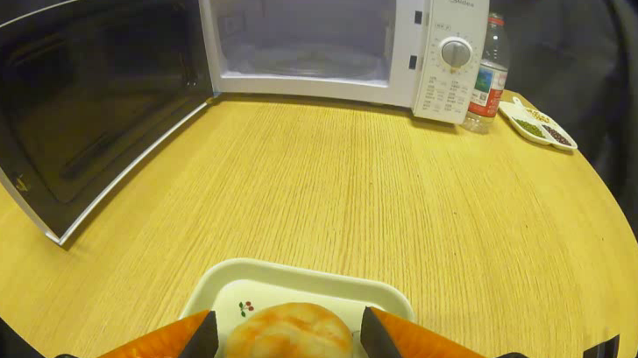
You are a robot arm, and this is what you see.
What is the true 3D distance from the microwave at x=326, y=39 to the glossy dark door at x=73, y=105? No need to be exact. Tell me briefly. ~0.32 m
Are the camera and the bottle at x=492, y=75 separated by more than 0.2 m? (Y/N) Y
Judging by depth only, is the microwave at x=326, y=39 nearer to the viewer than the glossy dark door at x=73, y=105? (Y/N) N
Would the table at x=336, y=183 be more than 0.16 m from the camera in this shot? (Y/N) Y
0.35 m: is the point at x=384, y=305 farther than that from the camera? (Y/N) N
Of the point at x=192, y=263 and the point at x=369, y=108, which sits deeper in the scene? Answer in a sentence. The point at x=369, y=108 is the more distant one.
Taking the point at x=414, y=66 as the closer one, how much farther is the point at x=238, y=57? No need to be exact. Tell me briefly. Close to 0.05 m.
